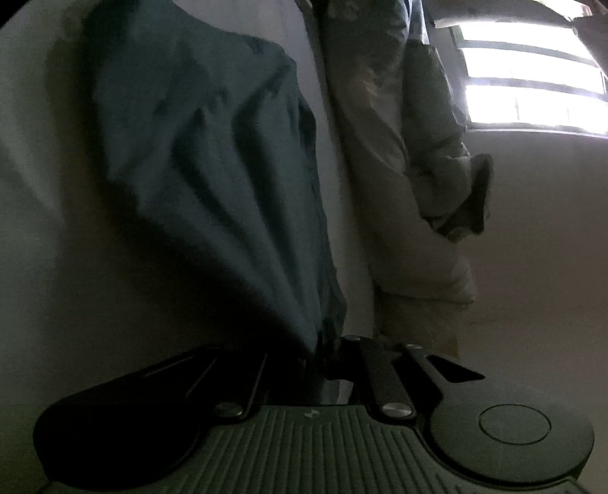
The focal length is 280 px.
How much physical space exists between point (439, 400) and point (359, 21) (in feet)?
2.233

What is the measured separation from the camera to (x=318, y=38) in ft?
1.580

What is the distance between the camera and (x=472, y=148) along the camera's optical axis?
1040 mm

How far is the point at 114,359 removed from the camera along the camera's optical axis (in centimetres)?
9.3

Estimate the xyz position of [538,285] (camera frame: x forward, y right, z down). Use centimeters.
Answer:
(120.7, 124.5, 14.1)

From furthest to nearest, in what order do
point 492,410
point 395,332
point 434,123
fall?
point 395,332 → point 434,123 → point 492,410

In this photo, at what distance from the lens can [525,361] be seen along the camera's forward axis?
111.2cm

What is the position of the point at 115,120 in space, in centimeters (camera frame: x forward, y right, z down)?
(8.8, -8.3, -5.8)

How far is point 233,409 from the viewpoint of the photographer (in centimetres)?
6.2

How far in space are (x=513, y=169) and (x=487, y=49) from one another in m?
0.593

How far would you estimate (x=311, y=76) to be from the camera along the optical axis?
41.9cm

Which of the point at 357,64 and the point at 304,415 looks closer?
the point at 304,415

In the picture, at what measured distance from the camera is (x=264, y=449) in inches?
1.93

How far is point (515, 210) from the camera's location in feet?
3.601

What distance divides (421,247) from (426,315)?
0.316m

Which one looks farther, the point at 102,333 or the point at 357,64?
the point at 357,64

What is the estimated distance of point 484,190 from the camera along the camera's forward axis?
680mm

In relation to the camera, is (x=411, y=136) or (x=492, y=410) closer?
(x=492, y=410)

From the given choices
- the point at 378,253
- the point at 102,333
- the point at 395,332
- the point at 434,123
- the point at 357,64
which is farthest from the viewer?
the point at 395,332

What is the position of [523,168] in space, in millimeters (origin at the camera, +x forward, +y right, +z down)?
(1003, 972, -423)

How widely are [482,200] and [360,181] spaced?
36.7cm

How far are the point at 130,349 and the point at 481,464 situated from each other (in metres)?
0.130

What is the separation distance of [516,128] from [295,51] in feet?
3.825
